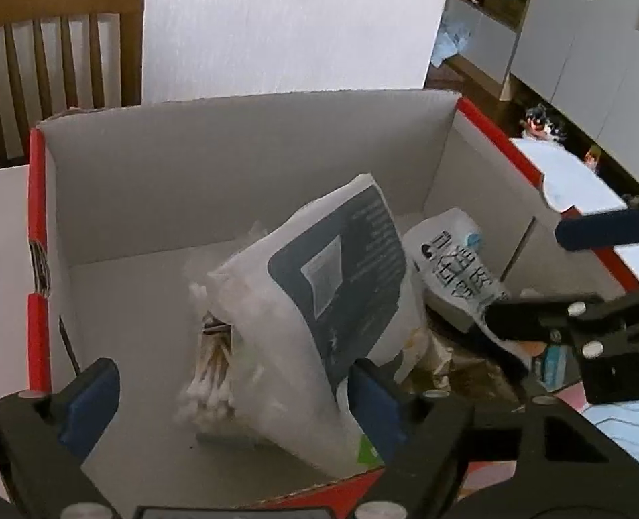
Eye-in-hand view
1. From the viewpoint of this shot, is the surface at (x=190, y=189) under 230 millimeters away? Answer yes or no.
no
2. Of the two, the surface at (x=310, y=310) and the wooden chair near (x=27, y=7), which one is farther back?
Looks like the wooden chair near (x=27, y=7).
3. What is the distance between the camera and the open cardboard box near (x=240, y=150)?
Estimated at 30.1 centimeters.
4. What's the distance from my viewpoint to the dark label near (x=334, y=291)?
About 17.8 centimeters from the camera.
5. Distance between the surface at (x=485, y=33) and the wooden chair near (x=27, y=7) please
250.9 centimeters
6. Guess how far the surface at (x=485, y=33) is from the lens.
Its depth is about 255.8 centimeters.
